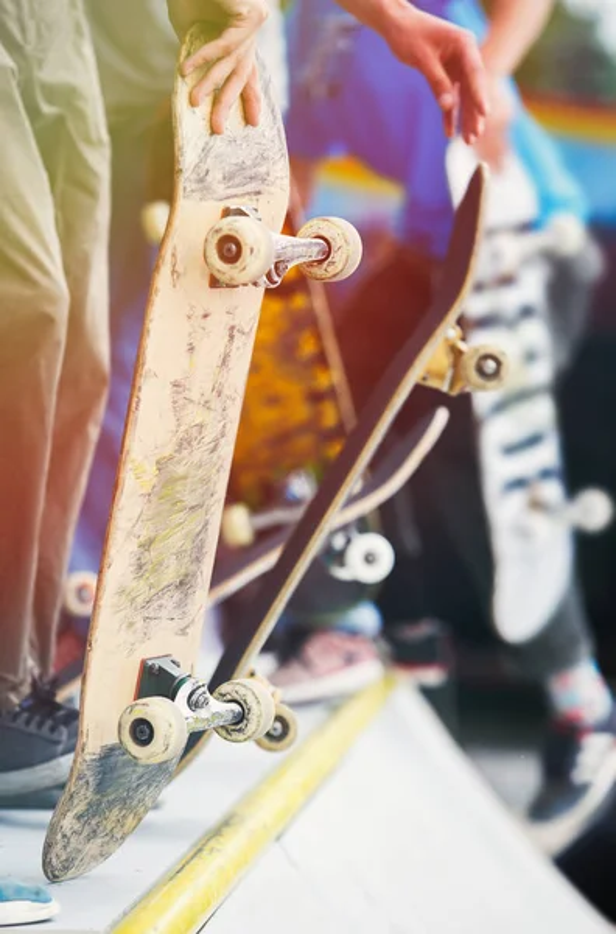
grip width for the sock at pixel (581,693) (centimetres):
10
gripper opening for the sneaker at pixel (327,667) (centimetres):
10
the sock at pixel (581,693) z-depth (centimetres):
311
